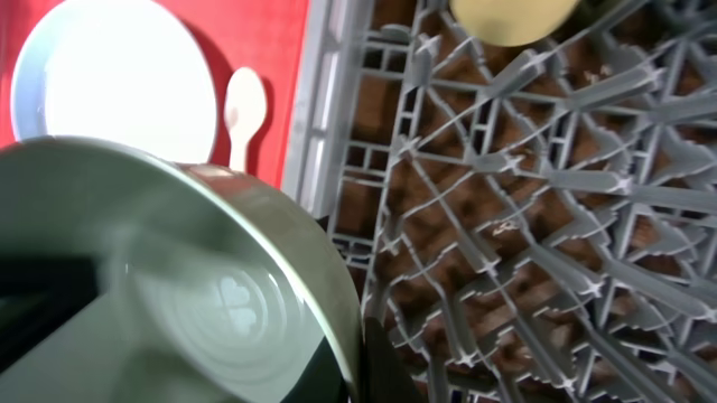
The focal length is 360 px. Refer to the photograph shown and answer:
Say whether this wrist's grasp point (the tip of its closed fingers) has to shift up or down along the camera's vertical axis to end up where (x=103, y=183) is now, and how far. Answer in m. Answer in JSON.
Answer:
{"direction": "up", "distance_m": 0.040}

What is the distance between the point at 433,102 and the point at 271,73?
0.420ft

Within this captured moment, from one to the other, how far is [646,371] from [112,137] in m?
0.42

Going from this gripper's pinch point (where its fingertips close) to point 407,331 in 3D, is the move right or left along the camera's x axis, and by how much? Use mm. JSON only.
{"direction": "right", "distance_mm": 38}

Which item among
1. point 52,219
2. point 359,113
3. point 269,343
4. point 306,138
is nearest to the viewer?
point 52,219

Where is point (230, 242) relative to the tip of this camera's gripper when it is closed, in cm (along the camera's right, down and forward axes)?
(-4.2, -2.1, 2.8)

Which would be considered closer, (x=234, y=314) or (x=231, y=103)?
(x=234, y=314)

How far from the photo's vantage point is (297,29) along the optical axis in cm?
27.9

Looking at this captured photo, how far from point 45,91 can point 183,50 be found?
139mm

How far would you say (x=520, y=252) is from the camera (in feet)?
0.87

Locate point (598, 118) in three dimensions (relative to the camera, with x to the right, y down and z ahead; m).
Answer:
(0.167, -0.056, 0.247)

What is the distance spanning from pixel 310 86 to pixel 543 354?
200 millimetres

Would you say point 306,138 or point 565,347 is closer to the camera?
point 306,138

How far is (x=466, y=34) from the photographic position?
24.1 centimetres

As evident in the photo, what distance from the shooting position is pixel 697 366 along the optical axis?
0.758 feet

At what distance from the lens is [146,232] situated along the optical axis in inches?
4.84

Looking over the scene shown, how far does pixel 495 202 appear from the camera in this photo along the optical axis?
0.871 feet

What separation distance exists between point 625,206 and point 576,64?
104mm

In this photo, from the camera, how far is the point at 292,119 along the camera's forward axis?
0.19 metres

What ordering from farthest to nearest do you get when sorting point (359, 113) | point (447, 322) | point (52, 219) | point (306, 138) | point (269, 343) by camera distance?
1. point (359, 113)
2. point (447, 322)
3. point (306, 138)
4. point (269, 343)
5. point (52, 219)

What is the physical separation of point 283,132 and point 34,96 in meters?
0.23

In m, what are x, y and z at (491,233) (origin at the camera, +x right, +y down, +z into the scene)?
(0.101, 0.025, 0.269)

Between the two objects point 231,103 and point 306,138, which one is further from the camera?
point 231,103

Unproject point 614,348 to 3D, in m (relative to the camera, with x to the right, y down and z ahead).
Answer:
(0.171, 0.098, 0.237)

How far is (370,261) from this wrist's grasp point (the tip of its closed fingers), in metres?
0.18

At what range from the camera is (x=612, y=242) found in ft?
0.83

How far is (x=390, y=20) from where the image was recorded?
264 millimetres
